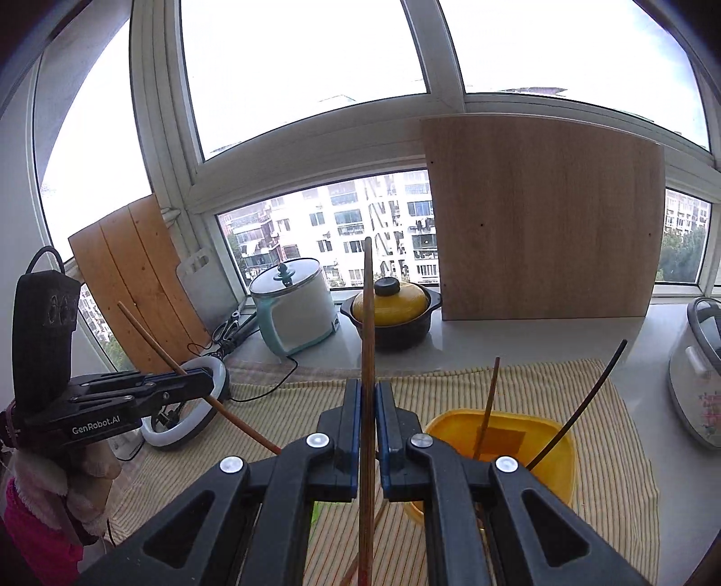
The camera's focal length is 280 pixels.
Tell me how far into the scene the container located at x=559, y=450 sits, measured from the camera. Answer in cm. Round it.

18 cm

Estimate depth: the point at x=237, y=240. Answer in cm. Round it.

74 cm

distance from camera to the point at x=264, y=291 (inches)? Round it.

21 in

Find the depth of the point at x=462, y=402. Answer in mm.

395 mm

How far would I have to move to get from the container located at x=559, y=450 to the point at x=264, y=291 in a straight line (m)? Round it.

0.54 m

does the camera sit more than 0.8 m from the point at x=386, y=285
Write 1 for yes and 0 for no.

0

